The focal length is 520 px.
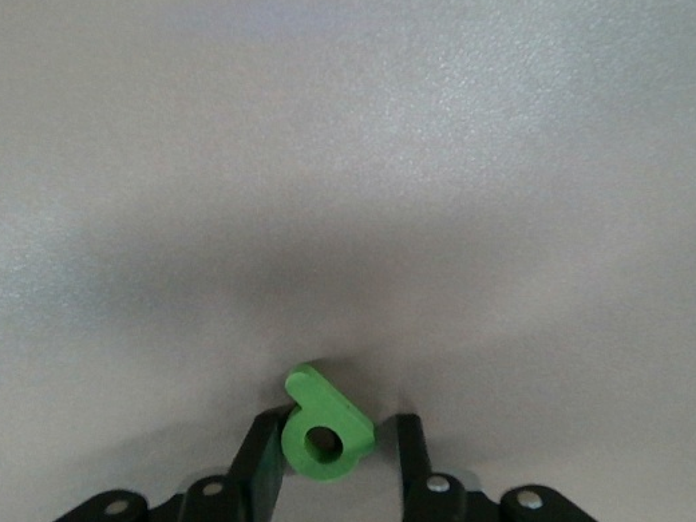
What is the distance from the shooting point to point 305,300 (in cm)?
15.0

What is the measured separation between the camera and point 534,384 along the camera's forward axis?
5.88 inches

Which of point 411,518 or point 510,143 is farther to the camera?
point 510,143

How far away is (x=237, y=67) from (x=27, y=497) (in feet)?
0.47

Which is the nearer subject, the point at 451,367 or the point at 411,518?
the point at 411,518

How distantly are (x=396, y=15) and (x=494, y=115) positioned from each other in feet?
0.12

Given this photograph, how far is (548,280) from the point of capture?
5.70 inches

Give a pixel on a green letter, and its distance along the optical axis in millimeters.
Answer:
(324, 427), 152 millimeters

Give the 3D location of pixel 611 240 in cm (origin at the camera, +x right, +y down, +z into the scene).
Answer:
(7.4, -0.6, 14.2)

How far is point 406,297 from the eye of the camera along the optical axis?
14.8cm

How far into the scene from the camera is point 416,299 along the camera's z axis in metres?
0.15

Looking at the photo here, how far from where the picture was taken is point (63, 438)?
0.526ft

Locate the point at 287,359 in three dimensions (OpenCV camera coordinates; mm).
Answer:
(-18, 29, 153)

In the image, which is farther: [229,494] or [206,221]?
[206,221]

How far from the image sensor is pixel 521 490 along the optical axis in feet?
0.36

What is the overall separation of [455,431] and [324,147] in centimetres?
9.1

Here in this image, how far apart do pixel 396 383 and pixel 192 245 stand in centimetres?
7.1

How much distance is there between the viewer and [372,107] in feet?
0.46
